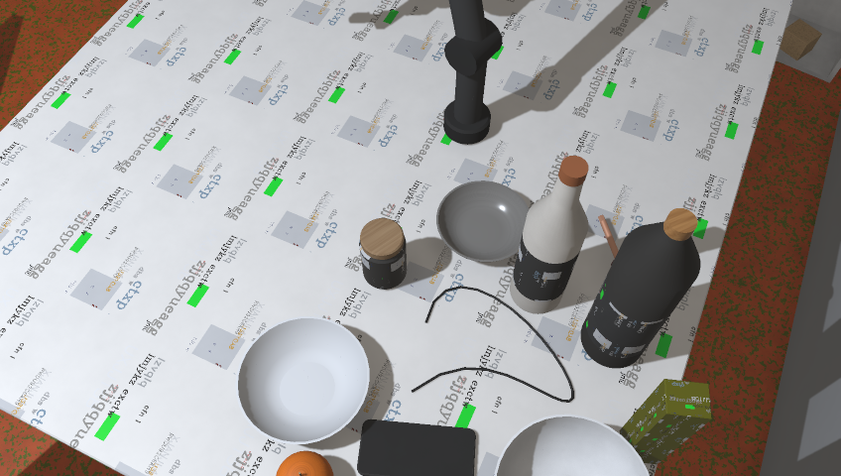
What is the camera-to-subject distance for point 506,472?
0.875 m

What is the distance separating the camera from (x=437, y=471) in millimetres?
902

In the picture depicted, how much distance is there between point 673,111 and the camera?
121.0 centimetres

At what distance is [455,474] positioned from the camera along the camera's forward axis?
900 mm

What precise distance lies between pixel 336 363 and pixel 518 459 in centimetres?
27.0

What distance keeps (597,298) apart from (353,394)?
338 millimetres

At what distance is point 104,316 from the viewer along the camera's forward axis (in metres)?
1.017

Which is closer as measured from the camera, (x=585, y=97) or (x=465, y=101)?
(x=465, y=101)

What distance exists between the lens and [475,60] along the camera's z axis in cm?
100.2

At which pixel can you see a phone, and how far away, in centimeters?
(415, 449), 91.5 centimeters

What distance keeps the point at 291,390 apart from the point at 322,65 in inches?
23.15

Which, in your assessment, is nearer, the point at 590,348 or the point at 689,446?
the point at 590,348

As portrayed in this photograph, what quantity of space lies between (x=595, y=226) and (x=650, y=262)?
1.081 feet

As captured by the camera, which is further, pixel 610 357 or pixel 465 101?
pixel 465 101

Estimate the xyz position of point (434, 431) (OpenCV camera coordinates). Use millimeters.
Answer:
(19, 250, 927)

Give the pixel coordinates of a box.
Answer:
[667, 418]

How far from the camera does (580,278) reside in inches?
41.32

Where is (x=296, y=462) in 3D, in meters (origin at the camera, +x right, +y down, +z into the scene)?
(-0.148, 0.267, 0.854)

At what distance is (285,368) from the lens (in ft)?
3.195
